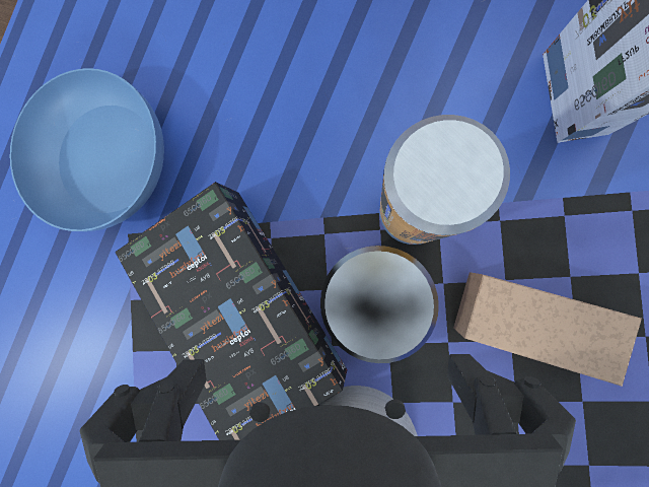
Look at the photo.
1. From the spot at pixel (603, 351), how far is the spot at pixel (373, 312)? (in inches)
5.9 inches
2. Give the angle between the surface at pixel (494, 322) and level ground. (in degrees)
0°
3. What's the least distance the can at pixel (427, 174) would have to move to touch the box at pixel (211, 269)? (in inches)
3.4 inches
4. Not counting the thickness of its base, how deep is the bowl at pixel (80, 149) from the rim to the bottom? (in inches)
1.1 inches
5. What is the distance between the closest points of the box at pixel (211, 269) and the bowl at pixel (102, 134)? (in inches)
1.0 inches
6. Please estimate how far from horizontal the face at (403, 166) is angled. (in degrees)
0°
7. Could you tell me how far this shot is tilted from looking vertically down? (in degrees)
9°
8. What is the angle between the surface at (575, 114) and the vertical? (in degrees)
0°
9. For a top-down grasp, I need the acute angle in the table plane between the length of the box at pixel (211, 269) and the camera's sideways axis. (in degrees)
57°
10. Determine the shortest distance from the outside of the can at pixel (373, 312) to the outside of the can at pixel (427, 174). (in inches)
0.3 inches
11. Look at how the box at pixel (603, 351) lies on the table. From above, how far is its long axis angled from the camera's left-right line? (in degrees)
16°
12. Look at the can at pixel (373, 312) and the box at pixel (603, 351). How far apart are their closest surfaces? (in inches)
0.8 inches
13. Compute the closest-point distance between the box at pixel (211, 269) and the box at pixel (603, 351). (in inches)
3.6 inches
